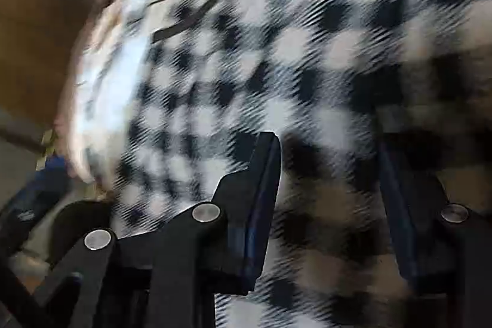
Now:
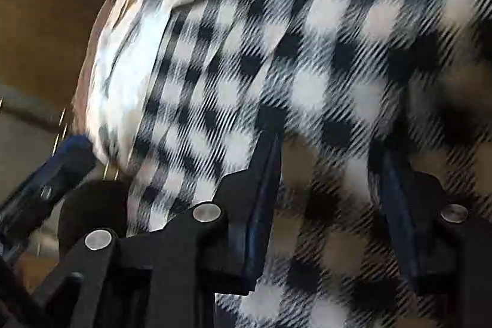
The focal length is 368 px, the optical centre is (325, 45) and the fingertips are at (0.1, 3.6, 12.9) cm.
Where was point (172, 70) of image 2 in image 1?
[153, 95]
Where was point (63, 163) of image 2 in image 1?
[42, 187]
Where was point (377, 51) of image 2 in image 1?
[342, 79]
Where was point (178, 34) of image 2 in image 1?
[158, 59]
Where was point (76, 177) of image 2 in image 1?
[56, 200]
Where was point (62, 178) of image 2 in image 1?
[44, 200]
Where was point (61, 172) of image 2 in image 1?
[40, 196]
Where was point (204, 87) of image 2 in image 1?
[185, 113]
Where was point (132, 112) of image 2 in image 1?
[115, 135]
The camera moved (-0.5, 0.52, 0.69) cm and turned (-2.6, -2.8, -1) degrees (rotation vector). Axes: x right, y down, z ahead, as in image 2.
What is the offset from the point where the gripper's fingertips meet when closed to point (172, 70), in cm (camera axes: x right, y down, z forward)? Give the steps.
Same point in image 1: (153, 95)
Lens distortion: too large to triangulate
Estimated depth ≈ 23.3 cm
Right of the camera ≈ -10.3 cm
Down from the camera ≈ 1.7 cm
From the fingertips = (right, down, depth) - fingertips = (-10.3, 1.7, 23.3) - (0.1, 3.6, 12.9) = (-10.4, -1.9, 10.4) cm
Is that point where the fingertips would close? no
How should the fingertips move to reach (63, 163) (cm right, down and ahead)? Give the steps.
Same point in image 1: (42, 187)
Lens distortion: too large to triangulate
Estimated depth ≈ 18.5 cm
Right of the camera ≈ -17.0 cm
Down from the camera ≈ 7.6 cm
From the fingertips = (right, down, depth) - fingertips = (-17.0, 7.6, 18.5) - (0.1, 3.6, 12.9) = (-17.1, 4.0, 5.6) cm
Is that point where the fingertips would close? no
